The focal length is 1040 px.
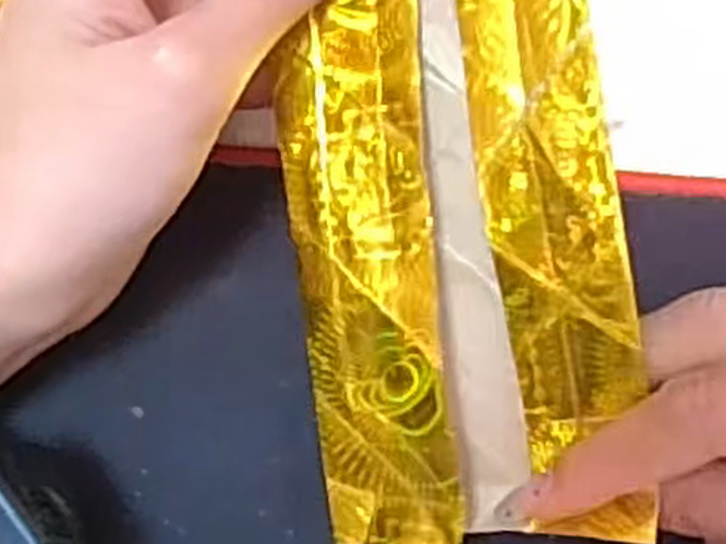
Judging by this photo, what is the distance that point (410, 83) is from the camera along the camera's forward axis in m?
0.221

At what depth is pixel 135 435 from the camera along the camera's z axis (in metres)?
0.256

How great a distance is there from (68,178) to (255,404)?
0.083 m

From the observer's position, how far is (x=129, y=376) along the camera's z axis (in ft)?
0.848

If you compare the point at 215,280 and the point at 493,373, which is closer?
the point at 493,373

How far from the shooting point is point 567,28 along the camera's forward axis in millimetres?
205

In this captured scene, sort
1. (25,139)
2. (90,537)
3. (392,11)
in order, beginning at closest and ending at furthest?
(25,139)
(392,11)
(90,537)

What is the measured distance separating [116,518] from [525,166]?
13.0cm

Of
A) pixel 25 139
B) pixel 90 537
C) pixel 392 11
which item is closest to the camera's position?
pixel 25 139

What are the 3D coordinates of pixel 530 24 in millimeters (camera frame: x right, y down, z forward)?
(32, -48, 207)

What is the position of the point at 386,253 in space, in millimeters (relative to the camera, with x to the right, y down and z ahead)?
(5, -4, 226)

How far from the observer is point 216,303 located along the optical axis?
0.263 metres

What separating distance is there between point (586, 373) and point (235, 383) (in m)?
0.084

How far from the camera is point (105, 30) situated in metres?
0.206

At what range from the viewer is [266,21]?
0.699 ft

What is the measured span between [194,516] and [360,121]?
0.105m

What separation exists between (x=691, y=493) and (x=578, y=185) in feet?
0.227

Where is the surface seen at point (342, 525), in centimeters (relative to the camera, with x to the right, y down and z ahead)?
(-0.5, 5.8, 24.2)

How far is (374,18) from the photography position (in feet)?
0.740

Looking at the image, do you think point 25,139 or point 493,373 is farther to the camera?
point 493,373

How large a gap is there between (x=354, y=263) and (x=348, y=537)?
0.063 m

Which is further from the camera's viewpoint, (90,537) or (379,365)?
(90,537)

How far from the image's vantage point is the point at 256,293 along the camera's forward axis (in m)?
0.263
